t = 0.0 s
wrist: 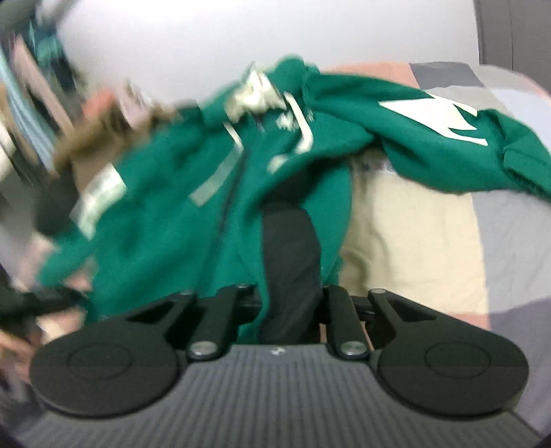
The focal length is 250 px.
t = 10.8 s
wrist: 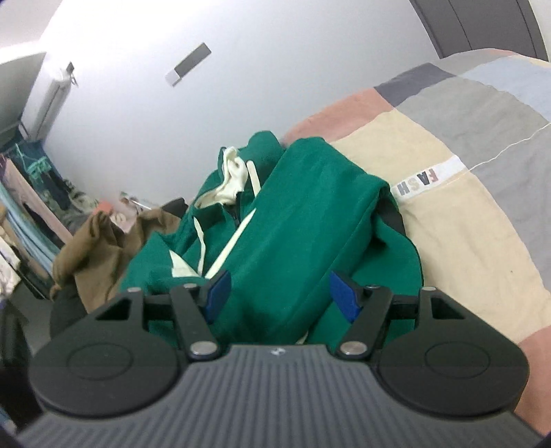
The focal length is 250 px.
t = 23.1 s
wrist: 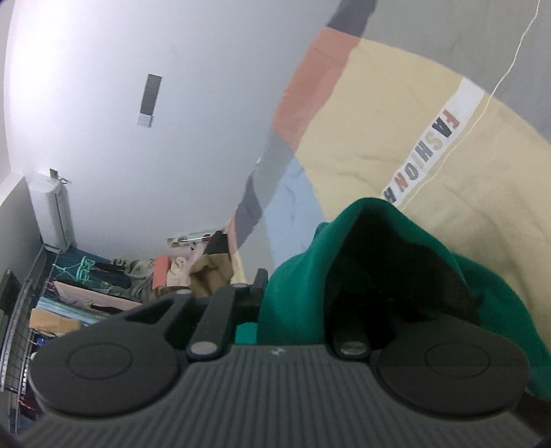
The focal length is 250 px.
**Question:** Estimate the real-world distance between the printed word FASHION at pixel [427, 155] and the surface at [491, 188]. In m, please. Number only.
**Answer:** 0.071

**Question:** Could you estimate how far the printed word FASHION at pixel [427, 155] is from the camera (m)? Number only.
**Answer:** 0.191

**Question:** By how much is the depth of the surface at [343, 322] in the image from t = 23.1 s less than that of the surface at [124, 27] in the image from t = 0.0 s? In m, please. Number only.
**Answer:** 1.192

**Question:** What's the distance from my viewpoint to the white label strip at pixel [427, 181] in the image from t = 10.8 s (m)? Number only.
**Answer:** 0.250

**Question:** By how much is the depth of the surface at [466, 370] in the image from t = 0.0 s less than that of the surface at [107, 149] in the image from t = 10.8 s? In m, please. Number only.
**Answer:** 1.632

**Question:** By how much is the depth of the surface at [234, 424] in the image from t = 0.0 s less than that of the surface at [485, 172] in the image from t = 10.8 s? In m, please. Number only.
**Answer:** 0.163

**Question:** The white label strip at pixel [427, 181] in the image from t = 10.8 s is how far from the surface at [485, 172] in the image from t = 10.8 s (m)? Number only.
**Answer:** 0.071

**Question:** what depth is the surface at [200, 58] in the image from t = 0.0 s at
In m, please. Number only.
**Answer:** 1.488

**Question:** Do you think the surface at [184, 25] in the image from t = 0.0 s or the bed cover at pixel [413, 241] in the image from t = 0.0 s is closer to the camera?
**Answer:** bed cover at pixel [413, 241] in the image from t = 0.0 s

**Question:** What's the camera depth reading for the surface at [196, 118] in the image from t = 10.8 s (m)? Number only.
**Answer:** 1.580

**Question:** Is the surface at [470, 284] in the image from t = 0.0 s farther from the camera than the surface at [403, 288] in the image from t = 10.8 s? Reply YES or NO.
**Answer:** YES

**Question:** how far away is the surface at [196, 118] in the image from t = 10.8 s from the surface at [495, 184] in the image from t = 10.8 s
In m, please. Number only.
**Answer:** 1.707

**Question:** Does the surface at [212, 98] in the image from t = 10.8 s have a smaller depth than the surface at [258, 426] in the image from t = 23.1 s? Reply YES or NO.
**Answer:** NO

